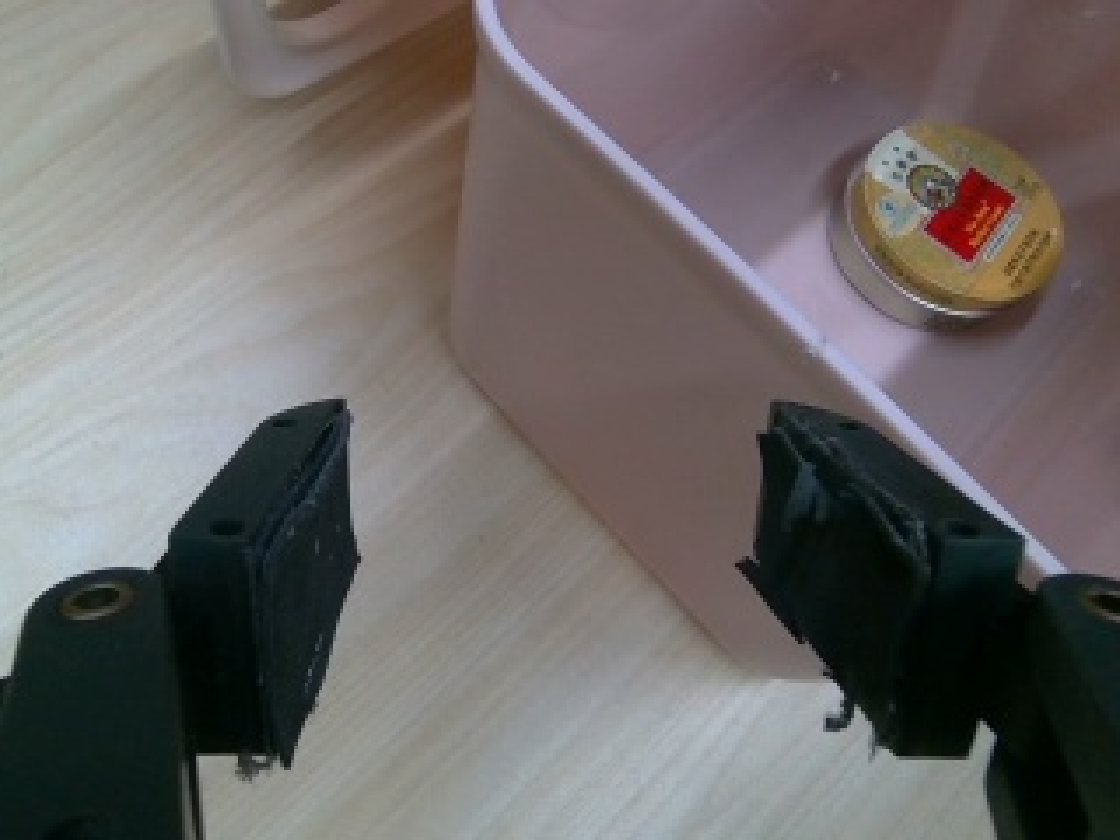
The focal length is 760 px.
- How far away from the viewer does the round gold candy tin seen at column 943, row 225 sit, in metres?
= 0.246
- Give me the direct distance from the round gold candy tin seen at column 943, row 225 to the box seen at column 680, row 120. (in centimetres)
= 9.5
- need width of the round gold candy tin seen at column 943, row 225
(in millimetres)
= 69
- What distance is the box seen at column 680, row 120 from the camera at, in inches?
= 10.8
